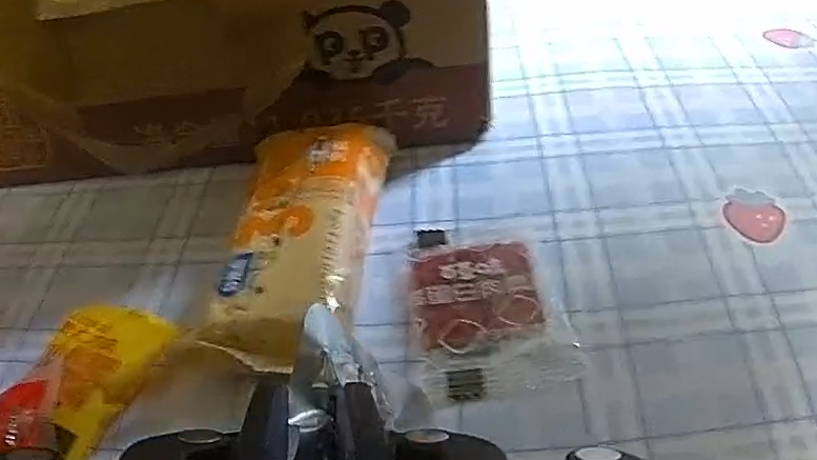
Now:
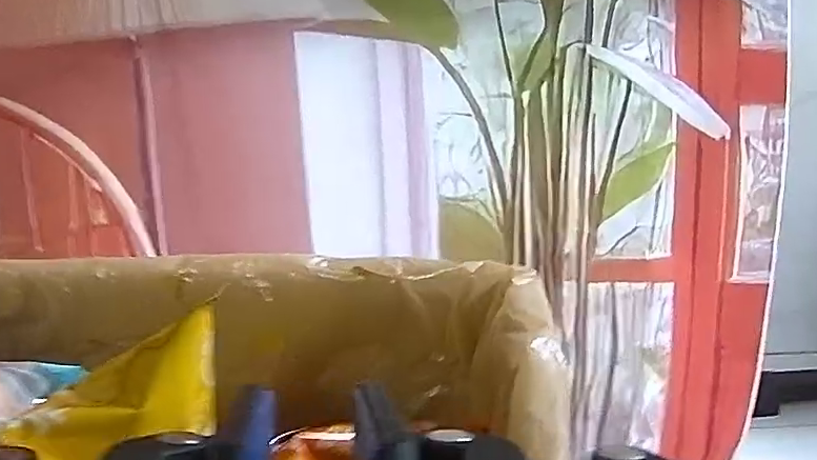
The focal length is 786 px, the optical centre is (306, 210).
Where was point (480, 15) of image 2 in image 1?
out of view
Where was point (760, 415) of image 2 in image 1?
hidden
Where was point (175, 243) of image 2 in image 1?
out of view
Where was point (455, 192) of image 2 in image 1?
out of view
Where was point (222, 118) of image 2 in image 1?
out of view
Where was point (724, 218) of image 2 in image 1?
out of view
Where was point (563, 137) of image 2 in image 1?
out of view
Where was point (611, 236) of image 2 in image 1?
out of view
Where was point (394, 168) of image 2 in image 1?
out of view
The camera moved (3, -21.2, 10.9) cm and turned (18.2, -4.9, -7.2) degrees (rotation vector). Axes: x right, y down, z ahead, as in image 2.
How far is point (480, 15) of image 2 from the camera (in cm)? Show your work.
Match in image 1: out of view, so can't triangulate
Depth ≈ 51.6 cm
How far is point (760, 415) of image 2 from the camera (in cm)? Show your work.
Match in image 1: hidden, so can't triangulate
Depth ≈ 126.9 cm
